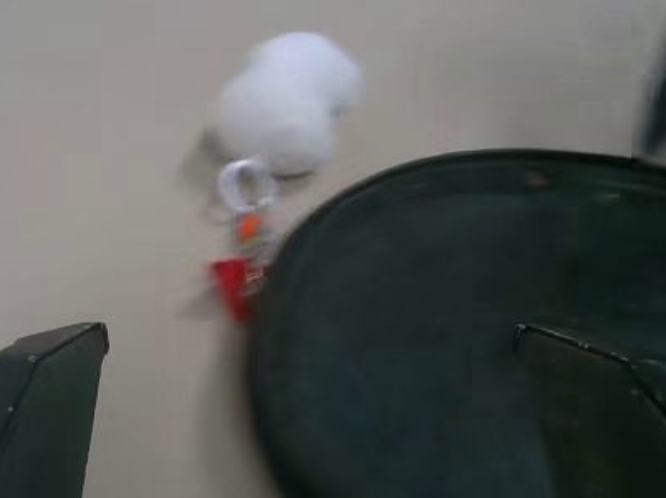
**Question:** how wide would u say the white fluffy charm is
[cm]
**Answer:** ~4.6 centimeters

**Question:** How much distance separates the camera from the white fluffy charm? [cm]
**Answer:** ~26.7 centimeters

